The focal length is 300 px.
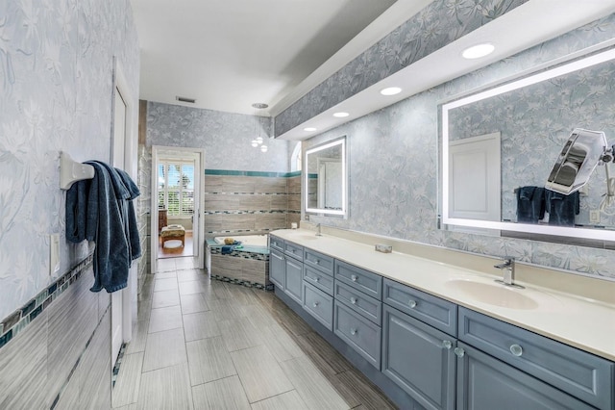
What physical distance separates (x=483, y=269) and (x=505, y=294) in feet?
0.88

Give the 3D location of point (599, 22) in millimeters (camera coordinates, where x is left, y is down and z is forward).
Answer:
(-1395, -871, 1427)

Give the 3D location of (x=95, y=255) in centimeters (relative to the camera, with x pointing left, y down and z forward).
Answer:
(84, 20, 118)

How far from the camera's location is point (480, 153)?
200 cm

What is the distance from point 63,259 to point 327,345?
2.20 m

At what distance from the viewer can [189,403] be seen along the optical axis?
193cm

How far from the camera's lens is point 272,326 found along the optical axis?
306 centimetres

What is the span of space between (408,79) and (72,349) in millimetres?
2411

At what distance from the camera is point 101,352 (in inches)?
65.2

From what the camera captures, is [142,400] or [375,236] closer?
[142,400]

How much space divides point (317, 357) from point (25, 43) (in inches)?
100

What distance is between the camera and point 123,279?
127 cm

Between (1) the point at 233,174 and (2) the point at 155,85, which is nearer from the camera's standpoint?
(2) the point at 155,85

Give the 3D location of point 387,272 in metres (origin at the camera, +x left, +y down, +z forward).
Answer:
(-0.53, 0.44, 1.96)

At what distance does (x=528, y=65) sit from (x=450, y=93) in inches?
20.4

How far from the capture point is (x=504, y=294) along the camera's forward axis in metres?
1.66

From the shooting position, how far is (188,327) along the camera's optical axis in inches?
119

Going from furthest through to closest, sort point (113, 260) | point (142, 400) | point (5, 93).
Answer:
point (142, 400) → point (113, 260) → point (5, 93)

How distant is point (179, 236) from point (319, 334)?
5.74 metres

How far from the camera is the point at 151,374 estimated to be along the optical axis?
88.3 inches

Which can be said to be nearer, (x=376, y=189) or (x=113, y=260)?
(x=113, y=260)

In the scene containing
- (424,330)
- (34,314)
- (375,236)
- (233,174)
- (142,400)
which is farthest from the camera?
(233,174)

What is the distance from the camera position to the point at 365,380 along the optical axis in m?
2.19
